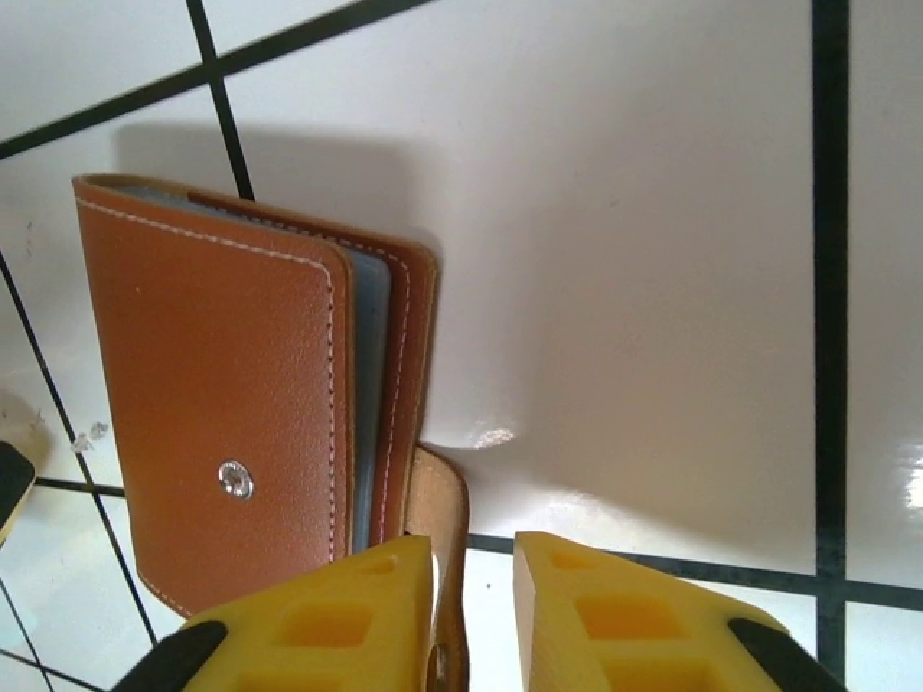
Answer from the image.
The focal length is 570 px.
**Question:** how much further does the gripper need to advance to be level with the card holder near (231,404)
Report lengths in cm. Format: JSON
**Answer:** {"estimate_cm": 2.3}

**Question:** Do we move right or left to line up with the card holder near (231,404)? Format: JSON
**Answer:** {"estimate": "left"}

